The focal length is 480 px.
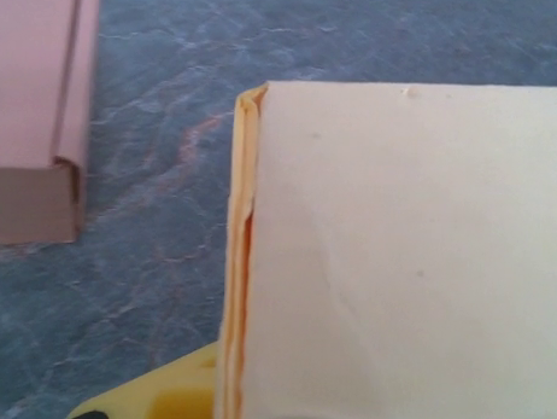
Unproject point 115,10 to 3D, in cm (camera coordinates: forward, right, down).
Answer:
(22.7, -8.1, -9.9)

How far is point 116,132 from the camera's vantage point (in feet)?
0.618

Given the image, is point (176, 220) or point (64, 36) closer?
point (64, 36)

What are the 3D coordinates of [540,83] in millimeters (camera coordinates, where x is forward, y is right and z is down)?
(302, 168, -80)

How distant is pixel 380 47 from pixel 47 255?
21.1 centimetres

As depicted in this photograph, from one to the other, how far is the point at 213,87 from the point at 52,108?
0.094 meters

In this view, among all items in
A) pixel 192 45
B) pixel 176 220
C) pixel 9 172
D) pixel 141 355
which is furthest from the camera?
pixel 192 45

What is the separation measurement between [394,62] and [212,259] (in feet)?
0.553

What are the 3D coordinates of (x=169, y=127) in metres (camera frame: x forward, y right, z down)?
(0.197, -0.046, -0.035)

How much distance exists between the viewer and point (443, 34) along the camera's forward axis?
0.302m

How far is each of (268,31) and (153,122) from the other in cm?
9.5

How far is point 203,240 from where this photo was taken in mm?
173

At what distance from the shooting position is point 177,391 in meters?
0.071

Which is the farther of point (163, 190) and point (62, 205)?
point (163, 190)

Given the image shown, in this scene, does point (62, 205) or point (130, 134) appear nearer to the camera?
point (62, 205)

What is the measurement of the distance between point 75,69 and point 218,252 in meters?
0.078

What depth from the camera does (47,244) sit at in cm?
15.6

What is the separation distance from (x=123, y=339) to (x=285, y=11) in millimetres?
202

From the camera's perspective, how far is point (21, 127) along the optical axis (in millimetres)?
129

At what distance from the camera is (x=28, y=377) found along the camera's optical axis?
0.440 feet

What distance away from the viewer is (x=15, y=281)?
0.147m

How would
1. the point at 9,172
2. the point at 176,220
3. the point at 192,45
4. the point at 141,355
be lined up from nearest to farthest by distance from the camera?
the point at 9,172
the point at 141,355
the point at 176,220
the point at 192,45

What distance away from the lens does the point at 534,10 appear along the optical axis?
0.361m
